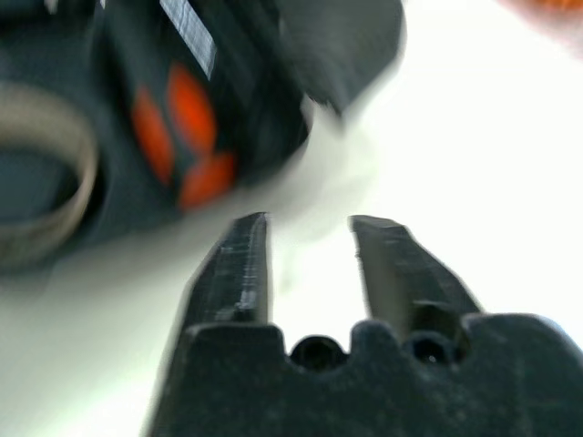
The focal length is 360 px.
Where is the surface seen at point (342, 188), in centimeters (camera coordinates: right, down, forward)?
(2.5, -1.3, 16.0)

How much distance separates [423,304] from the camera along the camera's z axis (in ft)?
0.223

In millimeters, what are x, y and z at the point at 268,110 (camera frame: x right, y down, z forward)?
(-7, -41, 139)

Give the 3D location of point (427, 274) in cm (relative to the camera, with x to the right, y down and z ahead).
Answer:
(2.9, 1.2, 7.3)

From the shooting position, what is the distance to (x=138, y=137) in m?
0.129

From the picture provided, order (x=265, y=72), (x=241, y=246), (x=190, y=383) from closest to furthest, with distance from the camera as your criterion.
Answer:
(x=190, y=383)
(x=241, y=246)
(x=265, y=72)

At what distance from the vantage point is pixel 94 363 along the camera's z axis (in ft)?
0.354

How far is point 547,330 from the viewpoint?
0.060 m

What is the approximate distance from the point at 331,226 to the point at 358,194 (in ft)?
0.073

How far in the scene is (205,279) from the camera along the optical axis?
71 millimetres

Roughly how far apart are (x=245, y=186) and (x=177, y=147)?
0.095 ft

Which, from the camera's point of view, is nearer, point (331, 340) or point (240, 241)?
point (331, 340)

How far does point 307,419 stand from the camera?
0.158ft

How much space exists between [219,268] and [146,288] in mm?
59

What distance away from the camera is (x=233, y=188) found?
0.444 feet

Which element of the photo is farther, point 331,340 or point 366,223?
point 366,223

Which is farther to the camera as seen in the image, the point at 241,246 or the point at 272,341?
the point at 241,246

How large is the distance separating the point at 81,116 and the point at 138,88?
0.022 m

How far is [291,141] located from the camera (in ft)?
0.460

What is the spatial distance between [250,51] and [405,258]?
104 mm

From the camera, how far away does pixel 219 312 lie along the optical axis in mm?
66

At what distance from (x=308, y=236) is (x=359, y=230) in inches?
1.59

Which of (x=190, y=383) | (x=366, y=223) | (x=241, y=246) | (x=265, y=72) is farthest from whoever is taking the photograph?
(x=265, y=72)
